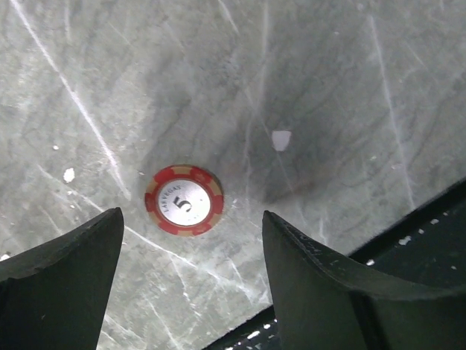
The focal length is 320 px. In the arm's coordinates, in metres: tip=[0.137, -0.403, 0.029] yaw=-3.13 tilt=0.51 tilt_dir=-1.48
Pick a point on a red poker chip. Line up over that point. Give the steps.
Red poker chip: pixel (184, 193)
Where the gripper would land: (193, 203)
Offset right in the picture: about -0.005 m
Offset up in the picture: about 0.006 m
Picture right, in the arm's axes = (cos(yaw), sin(yaw)) = (cos(-3.13), sin(-3.13)) = (-1.000, -0.012)
Picture up, in the arm's axes = (-sin(yaw), cos(yaw)) = (0.012, -1.000)
Move = offset right * picture right + offset up * picture up = -0.005 * (-1.000, -0.012) + 0.006 * (0.012, -1.000) = (0.005, -0.006) m
New position = tip + move = (0.137, -0.403) + (0.005, -0.006) = (0.142, -0.409) m
Distance to move = sqrt(0.005^2 + (-0.006)^2) = 0.008 m
Already lined up (within 0.02 m)? 0.008 < 0.02, so yes
